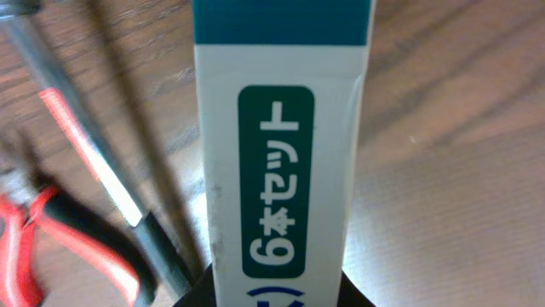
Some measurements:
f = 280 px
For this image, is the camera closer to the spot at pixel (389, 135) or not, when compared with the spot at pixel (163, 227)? Yes.
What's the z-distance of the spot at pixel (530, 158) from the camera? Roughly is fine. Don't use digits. Twelve centimetres.
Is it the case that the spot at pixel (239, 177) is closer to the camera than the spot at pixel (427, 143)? Yes.
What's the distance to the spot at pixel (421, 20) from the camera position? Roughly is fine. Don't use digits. Ten centimetres.
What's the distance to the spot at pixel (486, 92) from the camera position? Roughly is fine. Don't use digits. Eleven centimetres.
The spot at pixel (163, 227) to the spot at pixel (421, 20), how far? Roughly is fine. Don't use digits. Fifteen centimetres.
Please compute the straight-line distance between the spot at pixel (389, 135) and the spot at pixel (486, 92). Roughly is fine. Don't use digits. Four centimetres.
